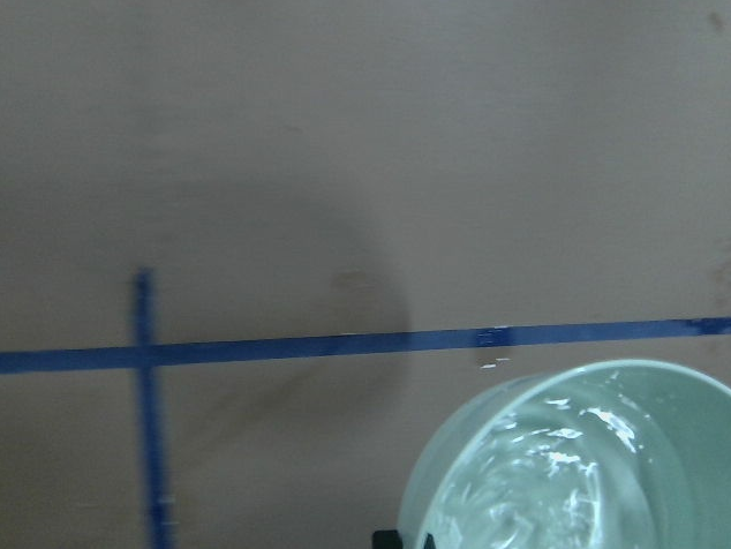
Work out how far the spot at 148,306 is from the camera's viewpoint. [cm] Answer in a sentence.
The spot at 148,306 has a depth from the camera of 24.7 centimeters.
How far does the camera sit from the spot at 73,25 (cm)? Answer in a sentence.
The distance between the lens and the spot at 73,25 is 24.5 centimeters.
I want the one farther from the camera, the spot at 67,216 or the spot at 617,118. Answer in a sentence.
In terms of distance to the camera, between the spot at 67,216 and the spot at 617,118 the larger belongs to the spot at 617,118.
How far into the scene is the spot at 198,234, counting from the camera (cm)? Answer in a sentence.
The image puts the spot at 198,234 at a depth of 25.3 centimeters.
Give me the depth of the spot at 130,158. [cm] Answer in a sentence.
The camera sees the spot at 130,158 at a depth of 24.8 centimeters.
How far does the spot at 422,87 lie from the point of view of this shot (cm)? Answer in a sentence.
Along the camera's viewing axis, the spot at 422,87 is 27.9 centimeters out.
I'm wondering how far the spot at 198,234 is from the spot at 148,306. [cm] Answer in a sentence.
distance from the spot at 148,306 to the spot at 198,234 is roughly 4.0 centimeters
